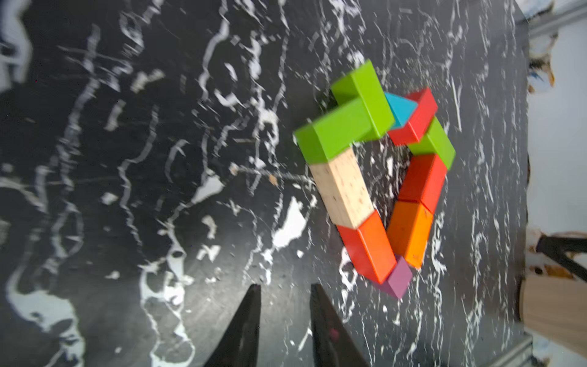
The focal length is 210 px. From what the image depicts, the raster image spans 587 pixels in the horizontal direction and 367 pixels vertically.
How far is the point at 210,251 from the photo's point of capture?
14.4 cm

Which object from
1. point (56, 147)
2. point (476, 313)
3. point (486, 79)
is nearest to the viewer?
point (56, 147)

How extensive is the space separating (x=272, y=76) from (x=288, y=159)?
0.214 ft

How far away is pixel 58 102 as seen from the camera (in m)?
0.109

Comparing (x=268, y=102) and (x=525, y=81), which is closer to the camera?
(x=268, y=102)

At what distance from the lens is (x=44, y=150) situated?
10.6cm

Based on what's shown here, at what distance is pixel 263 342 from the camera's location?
16.2 centimetres

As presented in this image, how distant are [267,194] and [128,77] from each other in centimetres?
11.3

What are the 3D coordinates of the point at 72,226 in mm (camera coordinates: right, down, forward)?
(-116, 24, 111)

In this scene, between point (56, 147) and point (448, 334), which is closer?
point (56, 147)

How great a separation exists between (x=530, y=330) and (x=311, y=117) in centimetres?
66.1

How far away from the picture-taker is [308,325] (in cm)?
18.2

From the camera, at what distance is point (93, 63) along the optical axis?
11.6 cm

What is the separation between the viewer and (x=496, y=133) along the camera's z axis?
392 millimetres

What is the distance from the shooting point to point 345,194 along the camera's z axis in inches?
6.58

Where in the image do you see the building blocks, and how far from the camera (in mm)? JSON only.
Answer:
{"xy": [413, 228], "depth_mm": 211}

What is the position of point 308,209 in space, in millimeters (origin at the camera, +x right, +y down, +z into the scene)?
(20, 25, 185)

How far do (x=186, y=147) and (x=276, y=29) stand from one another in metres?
0.118
